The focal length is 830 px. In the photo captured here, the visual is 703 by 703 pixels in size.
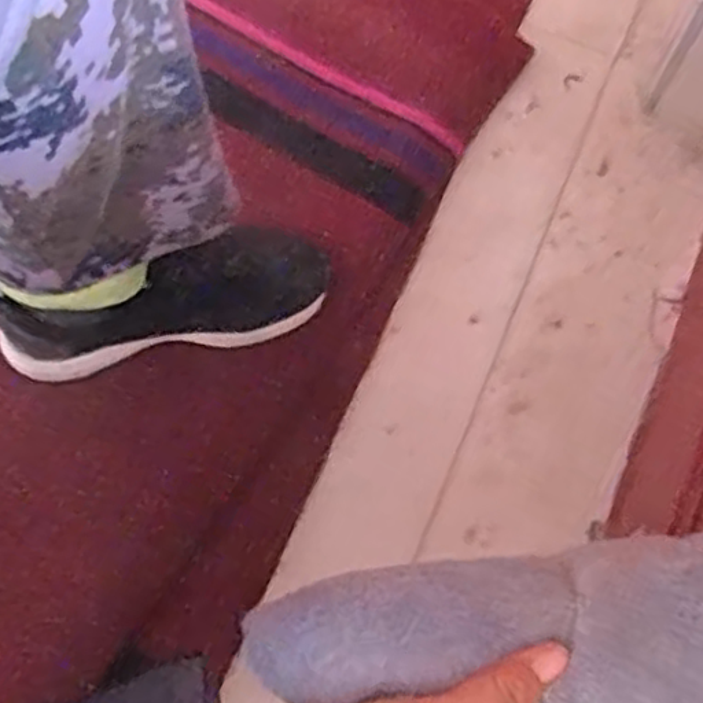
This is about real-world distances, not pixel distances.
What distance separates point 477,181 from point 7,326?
16.95 inches

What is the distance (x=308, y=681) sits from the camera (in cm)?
34.1

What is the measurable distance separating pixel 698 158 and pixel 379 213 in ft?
1.015

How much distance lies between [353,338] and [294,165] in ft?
0.560

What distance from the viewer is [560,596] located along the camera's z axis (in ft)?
1.122

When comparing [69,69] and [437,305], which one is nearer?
[69,69]

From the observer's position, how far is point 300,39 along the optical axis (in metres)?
0.792

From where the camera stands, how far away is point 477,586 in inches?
13.69

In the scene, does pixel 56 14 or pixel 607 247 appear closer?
pixel 56 14

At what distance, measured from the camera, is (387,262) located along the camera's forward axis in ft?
2.428

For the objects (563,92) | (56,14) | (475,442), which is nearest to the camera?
(56,14)

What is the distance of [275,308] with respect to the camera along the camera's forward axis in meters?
0.662

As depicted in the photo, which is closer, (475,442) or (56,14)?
(56,14)

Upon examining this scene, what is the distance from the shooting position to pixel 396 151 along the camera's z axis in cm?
75.8

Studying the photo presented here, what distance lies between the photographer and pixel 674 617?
1.048 ft

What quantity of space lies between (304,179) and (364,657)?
512 mm

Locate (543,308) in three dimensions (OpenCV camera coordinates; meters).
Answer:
(0.173, -0.039, 0.748)

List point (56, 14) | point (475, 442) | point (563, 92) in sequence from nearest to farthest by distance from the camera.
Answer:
point (56, 14) → point (475, 442) → point (563, 92)

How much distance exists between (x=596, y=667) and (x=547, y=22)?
0.683 meters

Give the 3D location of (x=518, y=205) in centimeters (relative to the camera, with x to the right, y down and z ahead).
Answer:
(15.6, -13.7, 77.7)

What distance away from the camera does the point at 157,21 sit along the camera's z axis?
39.5 centimetres

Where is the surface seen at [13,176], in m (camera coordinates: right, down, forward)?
(-0.158, -0.082, 0.392)

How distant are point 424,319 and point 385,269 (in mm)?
57
